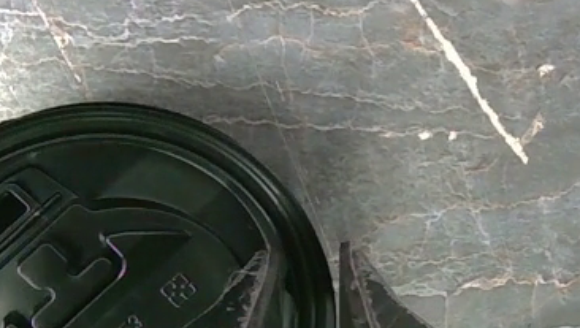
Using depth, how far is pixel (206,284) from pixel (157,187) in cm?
2.5cm
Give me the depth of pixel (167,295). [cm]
15.9cm
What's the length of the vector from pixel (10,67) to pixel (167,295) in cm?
6.4cm
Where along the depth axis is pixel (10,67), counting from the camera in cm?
16.0cm
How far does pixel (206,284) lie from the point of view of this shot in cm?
16.1cm
